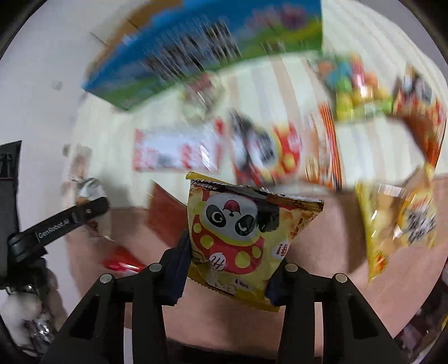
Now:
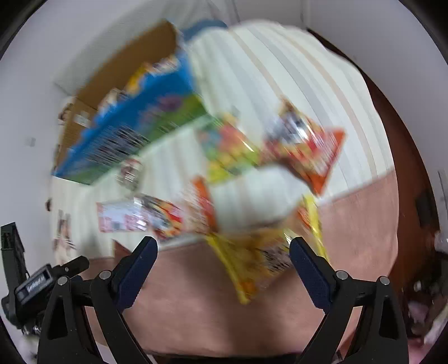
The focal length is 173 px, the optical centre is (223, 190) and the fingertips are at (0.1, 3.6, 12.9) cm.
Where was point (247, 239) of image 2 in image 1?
[394, 196]
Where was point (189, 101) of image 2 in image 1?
[311, 25]
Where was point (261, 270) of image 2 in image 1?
[396, 241]
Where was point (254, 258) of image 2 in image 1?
[394, 222]
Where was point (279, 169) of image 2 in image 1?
[404, 127]
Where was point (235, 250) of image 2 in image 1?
[376, 210]
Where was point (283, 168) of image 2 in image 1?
[407, 128]
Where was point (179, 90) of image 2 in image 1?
[308, 6]
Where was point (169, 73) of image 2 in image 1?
out of view
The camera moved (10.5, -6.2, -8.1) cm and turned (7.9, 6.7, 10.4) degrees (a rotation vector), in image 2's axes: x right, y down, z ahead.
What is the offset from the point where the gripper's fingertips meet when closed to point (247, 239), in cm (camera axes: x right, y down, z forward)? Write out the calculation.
Same point in image 1: (394, 196)
Lens distortion: too large to triangulate
Depth ≈ 19.0 cm
Right of the camera ≈ 2.8 cm
Down from the camera ≈ 5.6 cm
From the fingertips = (right, down, depth) - fingertips = (2.8, 5.6, 19.0) - (0.1, 3.6, 12.9) = (2.7, 2.0, 6.1) cm
Between the fingers? no
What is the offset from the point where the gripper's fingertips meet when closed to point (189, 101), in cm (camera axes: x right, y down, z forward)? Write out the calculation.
Same point in image 1: (311, 25)
Lens distortion: too large to triangulate
Depth ≈ 22.4 cm
Right of the camera ≈ -4.9 cm
Down from the camera ≈ -12.9 cm
From the fingertips = (right, down, depth) - fingertips = (-4.9, -12.9, 22.4) - (0.1, 3.6, 12.9) = (-5.0, -16.5, 9.5) cm
Between the fingers? no
